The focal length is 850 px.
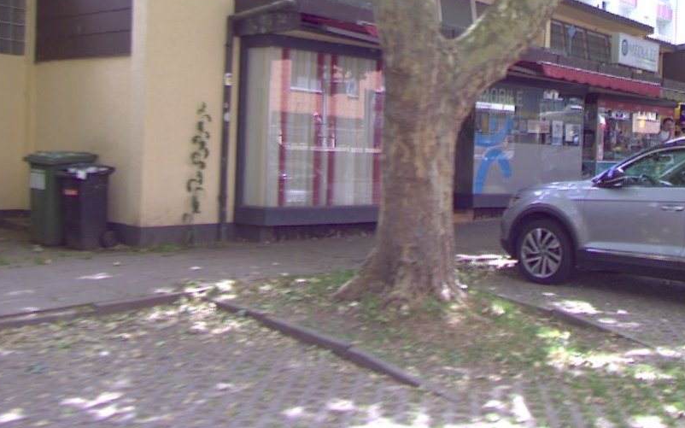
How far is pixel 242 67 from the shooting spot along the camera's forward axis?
1054 cm

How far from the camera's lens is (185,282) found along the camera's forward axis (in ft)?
24.5

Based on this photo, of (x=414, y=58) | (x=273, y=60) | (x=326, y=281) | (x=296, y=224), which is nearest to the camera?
(x=414, y=58)

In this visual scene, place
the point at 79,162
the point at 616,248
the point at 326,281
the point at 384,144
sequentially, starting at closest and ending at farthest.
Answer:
the point at 384,144, the point at 326,281, the point at 616,248, the point at 79,162

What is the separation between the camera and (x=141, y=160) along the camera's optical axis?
9715 mm

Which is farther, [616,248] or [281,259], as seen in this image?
[281,259]

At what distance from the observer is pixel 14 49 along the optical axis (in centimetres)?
1137

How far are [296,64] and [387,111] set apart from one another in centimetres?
428

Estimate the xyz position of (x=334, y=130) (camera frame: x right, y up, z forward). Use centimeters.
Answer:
(-11, 105, 1102)

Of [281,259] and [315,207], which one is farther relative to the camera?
[315,207]

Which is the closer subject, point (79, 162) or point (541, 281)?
point (541, 281)

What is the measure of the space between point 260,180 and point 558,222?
381 cm

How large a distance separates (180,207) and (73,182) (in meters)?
1.24

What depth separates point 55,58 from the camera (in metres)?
11.0

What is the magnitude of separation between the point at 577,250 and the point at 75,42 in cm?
655

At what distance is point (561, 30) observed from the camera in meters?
17.1

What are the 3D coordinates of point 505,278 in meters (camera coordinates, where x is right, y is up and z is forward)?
(1.72, -0.64, 8.93)

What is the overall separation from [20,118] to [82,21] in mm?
1806

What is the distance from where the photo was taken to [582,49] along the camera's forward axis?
17.7 metres

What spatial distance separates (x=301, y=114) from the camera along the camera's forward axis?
10709mm

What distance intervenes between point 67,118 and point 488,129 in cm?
660

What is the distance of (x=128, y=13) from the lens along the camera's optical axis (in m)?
9.87

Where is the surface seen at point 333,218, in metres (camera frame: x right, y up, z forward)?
(-0.11, -0.05, 10.97)
